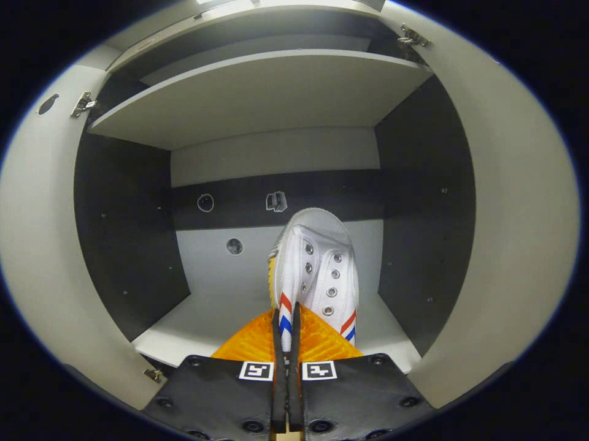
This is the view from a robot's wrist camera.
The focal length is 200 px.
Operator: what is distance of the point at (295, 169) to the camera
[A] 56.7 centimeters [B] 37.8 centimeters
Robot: B
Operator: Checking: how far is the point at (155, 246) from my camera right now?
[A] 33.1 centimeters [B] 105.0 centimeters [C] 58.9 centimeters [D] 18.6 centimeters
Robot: A
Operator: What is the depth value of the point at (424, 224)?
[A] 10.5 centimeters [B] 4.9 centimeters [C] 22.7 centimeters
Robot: C
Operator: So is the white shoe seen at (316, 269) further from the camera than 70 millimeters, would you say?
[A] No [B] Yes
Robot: B
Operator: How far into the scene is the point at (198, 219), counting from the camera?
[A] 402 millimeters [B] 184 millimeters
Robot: A
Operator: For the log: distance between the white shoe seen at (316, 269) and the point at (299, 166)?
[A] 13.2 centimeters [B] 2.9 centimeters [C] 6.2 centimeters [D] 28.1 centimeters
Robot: D
